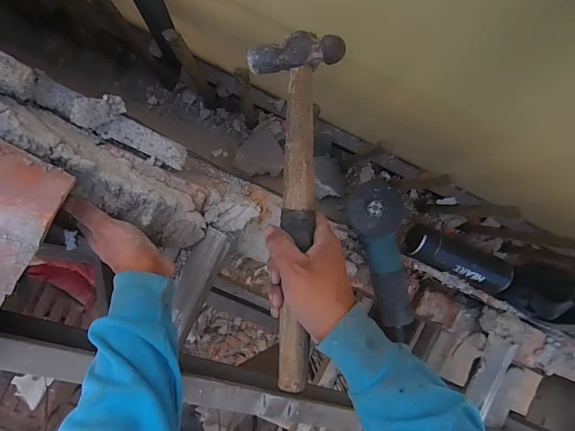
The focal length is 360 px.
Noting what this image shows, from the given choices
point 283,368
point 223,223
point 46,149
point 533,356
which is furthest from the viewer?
point 533,356

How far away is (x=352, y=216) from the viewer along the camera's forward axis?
2.229ft

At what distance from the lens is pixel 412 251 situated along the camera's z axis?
0.741 metres

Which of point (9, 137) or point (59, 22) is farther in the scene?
point (59, 22)

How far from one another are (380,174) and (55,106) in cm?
61.4

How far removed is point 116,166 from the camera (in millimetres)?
416

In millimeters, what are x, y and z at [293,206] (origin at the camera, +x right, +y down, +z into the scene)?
(6, -9, 336)

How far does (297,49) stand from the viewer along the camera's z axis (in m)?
0.343

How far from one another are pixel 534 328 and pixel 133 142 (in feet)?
3.059

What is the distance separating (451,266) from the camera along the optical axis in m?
0.741

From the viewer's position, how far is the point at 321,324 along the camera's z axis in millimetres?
298

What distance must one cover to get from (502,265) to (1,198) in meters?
0.841

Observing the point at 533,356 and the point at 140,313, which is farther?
the point at 533,356

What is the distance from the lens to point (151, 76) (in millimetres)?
740

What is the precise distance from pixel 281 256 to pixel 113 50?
0.650m

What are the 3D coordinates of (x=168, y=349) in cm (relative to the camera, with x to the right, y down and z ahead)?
(-10.7, 12.1, 32.5)

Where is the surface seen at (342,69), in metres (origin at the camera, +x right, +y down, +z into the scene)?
(0.162, -0.431, 1.067)

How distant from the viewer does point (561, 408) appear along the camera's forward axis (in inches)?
51.07

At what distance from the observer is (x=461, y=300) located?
33.89 inches

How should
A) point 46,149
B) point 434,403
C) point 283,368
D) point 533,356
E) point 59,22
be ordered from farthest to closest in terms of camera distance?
1. point 533,356
2. point 59,22
3. point 46,149
4. point 283,368
5. point 434,403

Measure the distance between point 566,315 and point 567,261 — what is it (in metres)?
0.120

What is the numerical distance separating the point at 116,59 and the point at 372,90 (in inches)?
25.95

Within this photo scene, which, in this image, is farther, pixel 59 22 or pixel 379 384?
pixel 59 22
